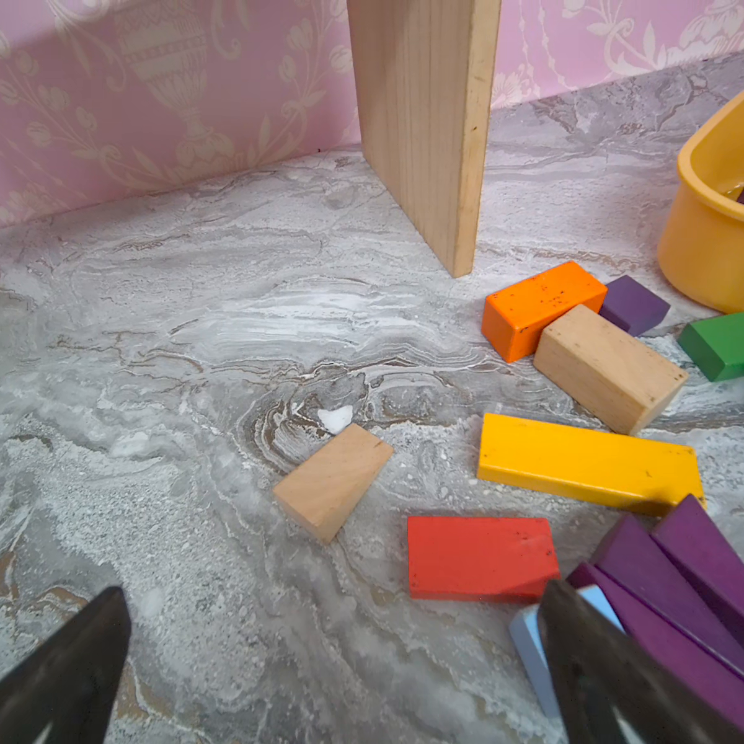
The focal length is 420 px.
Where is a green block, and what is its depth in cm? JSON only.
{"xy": [726, 345], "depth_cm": 21.5}
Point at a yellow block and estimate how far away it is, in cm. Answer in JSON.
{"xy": [606, 469], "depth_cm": 18.9}
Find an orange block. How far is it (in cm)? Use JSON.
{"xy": [527, 305], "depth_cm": 23.4}
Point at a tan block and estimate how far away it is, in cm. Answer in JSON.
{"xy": [619, 378], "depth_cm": 19.8}
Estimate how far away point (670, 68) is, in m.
0.427
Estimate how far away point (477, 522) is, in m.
0.184
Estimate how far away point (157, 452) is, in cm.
25.2
